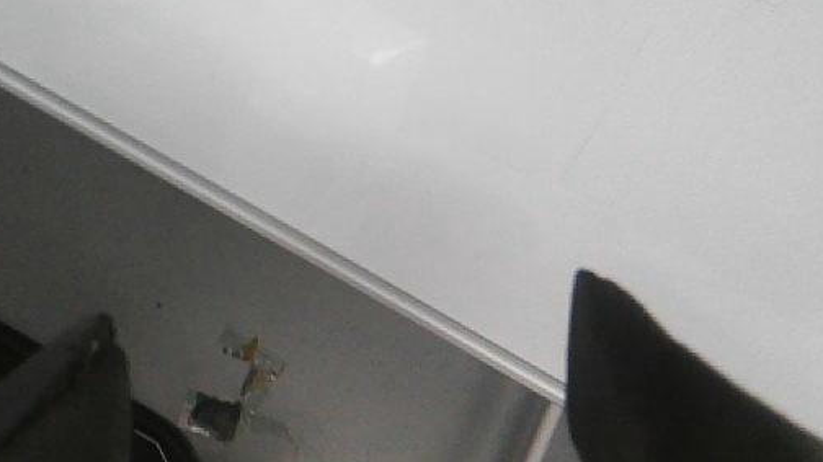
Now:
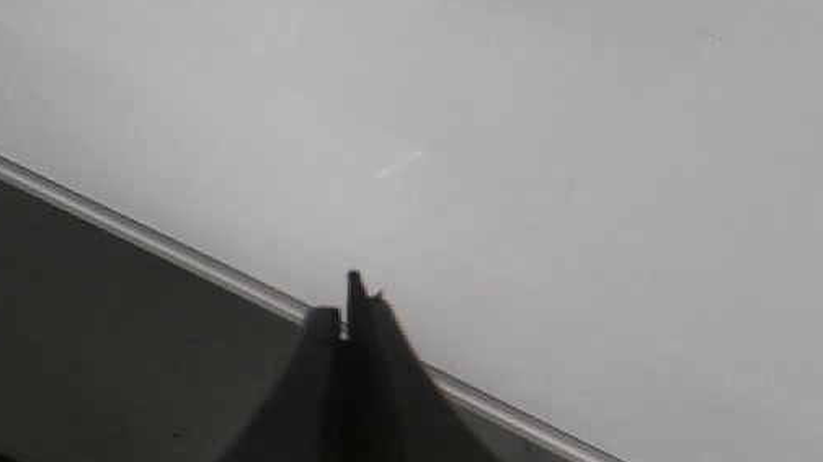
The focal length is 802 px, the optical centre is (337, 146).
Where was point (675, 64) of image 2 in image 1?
[717, 22]
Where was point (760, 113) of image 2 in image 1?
[801, 83]
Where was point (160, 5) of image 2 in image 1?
out of view
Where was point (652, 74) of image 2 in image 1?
[689, 30]
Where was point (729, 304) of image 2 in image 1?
[731, 270]
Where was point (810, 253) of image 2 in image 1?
out of view
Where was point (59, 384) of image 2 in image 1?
[44, 248]
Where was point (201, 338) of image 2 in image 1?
[187, 213]
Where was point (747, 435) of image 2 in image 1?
hidden
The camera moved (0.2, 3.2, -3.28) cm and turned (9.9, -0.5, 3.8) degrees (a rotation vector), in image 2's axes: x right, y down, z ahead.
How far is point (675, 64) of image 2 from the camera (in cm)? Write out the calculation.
Match in image 1: (717, 22)
Lens distortion: small
With the camera's turn undone = (717, 22) rotated by (-9.9, 0.5, -3.8) degrees = (716, 136)
Parallax in y = 136 − 64 = 72 px
Pixels from centre = 136 − 146 = -10 px
Depth = (focal length × move down − pixels from centre × move ahead) / parallax = (802 × 3.2 − (-10) × (-3.28)) / 72 = (2566.4 − 32.8) / 72 = 2533.6 / 72 = 35.2 cm
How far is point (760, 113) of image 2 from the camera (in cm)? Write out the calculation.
Match in image 1: (801, 83)
Lens distortion: small
With the camera's turn undone = (801, 83) rotated by (-9.9, 0.5, -3.8) degrees = (809, 191)
Parallax in y = 191 − 113 = 78 px
Pixels from centre = 191 − 146 = 45 px
Depth = (focal length × move down − pixels from centre × move ahead) / parallax = (802 × 3.2 − 45 × (-3.28)) / 78 = (2566.4 − (-147.6)) / 78 = 2714 / 78 = 34.8 cm
